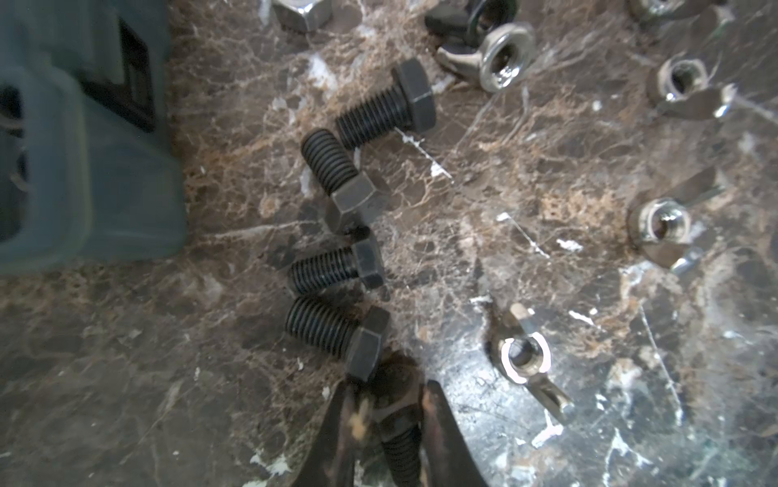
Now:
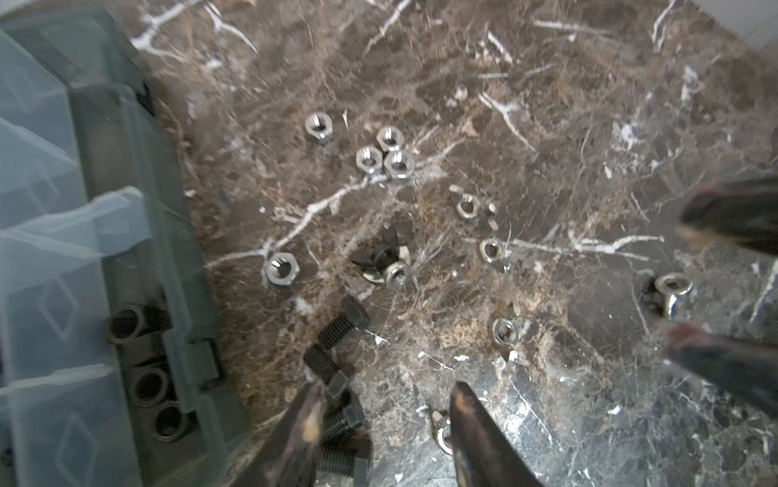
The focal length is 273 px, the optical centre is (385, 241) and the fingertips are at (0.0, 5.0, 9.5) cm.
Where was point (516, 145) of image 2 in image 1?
out of view
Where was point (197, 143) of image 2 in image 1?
out of view
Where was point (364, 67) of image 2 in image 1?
out of view
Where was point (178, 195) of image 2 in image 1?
out of view
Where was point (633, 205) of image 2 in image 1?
out of view
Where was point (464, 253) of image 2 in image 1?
[623, 77]
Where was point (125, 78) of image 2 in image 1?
out of view
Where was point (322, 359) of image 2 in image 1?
[334, 153]
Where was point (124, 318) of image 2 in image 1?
out of view
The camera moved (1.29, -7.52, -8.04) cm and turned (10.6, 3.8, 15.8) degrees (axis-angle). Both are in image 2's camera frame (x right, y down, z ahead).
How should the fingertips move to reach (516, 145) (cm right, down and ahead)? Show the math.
In image 1: out of view, so can't triangulate
Depth ≈ 24.4 cm
Right of the camera ≈ 11.7 cm
Down from the camera ≈ -8.0 cm
From the fingertips = (right, down, depth) - fingertips = (11.7, -8.0, 24.4) - (0.0, 5.0, 9.5) = (11.7, -13.0, 14.9) cm
Would the fingertips close on that exact spot? no
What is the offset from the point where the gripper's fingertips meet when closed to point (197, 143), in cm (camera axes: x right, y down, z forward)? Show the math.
In image 1: out of view, so can't triangulate
Depth ≈ 22.1 cm
Right of the camera ≈ -15.3 cm
Down from the camera ≈ -7.4 cm
From the fingertips = (right, down, depth) - fingertips = (-15.3, -7.4, 22.1) - (0.0, 5.0, 9.5) = (-15.3, -12.4, 12.6) cm
Would the fingertips close on that exact spot? no
